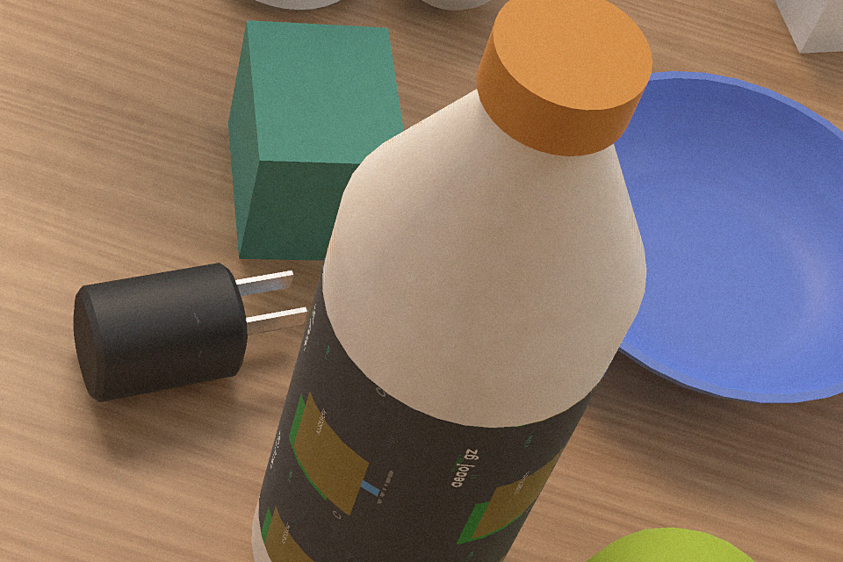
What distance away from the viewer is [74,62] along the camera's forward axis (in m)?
0.552

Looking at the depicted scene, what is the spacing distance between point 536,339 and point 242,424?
164 millimetres

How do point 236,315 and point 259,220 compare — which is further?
point 259,220

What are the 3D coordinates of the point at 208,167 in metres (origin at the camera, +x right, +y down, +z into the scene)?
(-0.065, -0.035, 0.539)

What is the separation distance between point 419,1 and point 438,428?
267 mm

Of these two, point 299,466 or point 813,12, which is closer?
point 299,466

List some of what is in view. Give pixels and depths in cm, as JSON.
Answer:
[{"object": "bowl", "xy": [736, 240], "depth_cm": 56.1}, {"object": "bottle", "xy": [465, 306], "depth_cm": 34.1}]

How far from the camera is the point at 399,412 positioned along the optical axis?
36.5 cm

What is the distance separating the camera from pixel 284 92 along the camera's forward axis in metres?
0.501

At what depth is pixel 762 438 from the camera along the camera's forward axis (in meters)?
0.523

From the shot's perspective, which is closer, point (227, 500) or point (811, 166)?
point (227, 500)

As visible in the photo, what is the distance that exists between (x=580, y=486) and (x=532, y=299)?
0.561 feet

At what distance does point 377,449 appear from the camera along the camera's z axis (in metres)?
0.379

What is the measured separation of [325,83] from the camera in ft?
1.659

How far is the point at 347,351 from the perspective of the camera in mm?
366

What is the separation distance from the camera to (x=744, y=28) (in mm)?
625

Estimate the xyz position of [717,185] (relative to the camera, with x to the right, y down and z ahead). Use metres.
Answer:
(0.097, -0.031, 0.571)

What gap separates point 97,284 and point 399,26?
16.8cm
